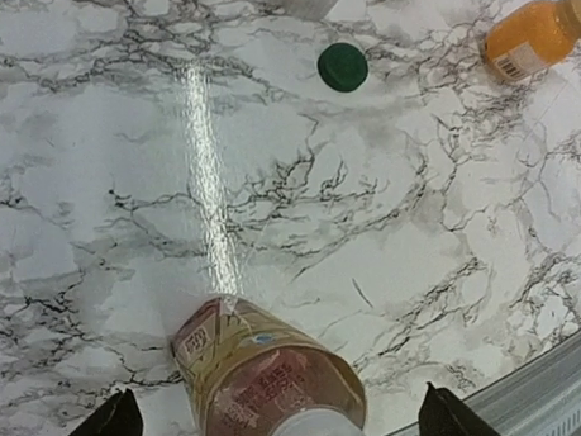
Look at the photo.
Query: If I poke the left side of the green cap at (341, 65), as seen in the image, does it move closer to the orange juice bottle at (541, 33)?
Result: yes
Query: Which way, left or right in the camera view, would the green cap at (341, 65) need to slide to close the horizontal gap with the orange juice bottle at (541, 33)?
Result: right
